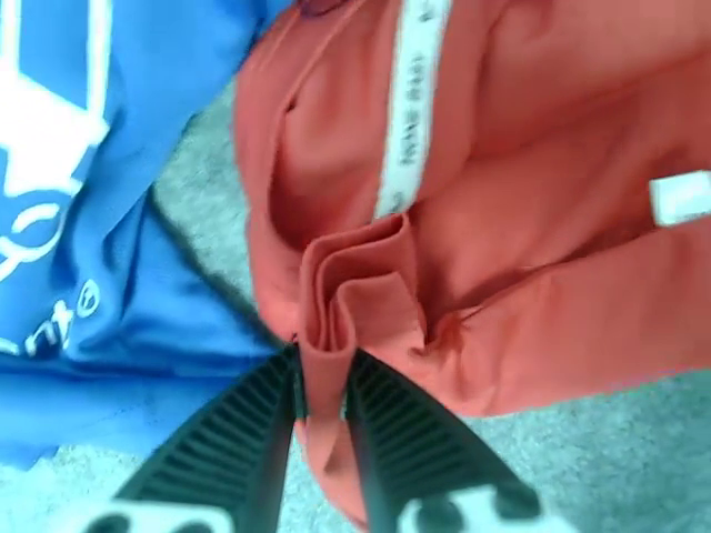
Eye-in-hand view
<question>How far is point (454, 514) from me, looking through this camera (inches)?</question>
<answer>~2.9 inches</answer>
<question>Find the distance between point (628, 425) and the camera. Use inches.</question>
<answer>~7.6 inches</answer>
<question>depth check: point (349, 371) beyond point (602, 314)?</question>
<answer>nope</answer>
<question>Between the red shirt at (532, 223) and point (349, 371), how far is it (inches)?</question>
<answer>~3.3 inches</answer>
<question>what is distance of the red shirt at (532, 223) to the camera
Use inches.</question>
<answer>~6.4 inches</answer>
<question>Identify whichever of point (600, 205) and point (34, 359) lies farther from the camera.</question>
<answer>point (34, 359)</answer>
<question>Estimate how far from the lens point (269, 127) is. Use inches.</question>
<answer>~5.1 inches</answer>
